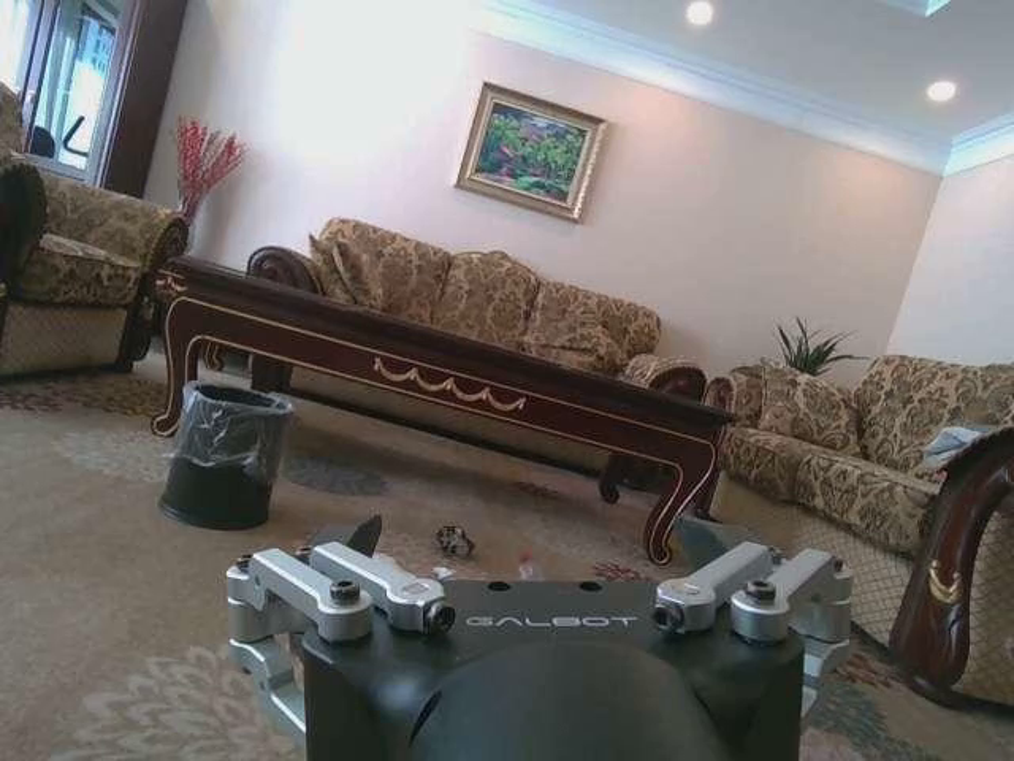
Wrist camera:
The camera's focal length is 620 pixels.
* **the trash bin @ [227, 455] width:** 0.2m
